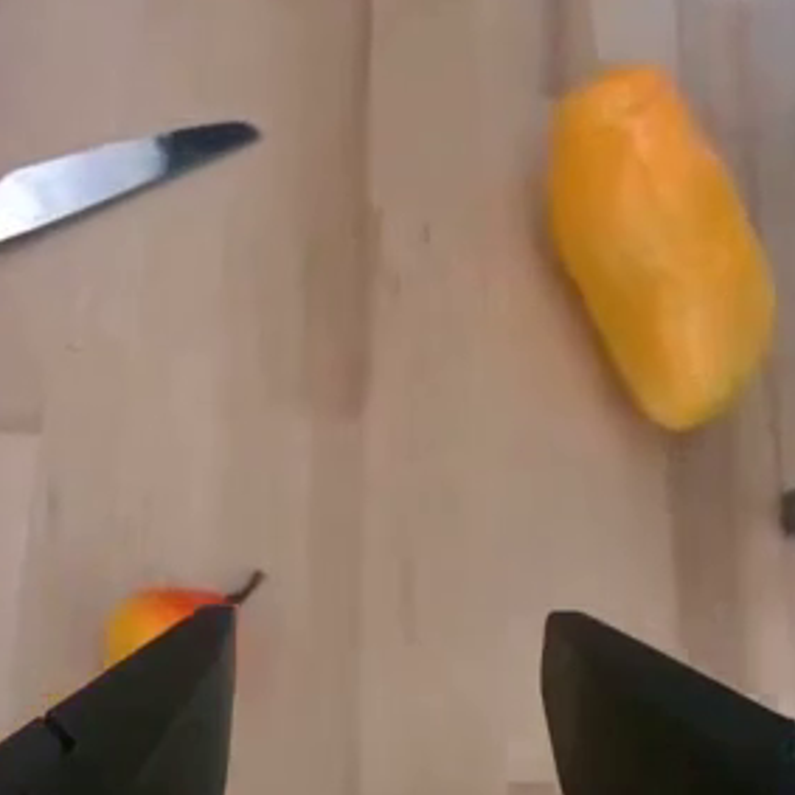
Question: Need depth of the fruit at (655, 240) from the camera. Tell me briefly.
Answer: The fruit at (655, 240) sits 27.7 cm from the camera.

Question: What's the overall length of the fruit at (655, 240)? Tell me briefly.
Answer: The overall length of the fruit at (655, 240) works out to 10.9 cm.

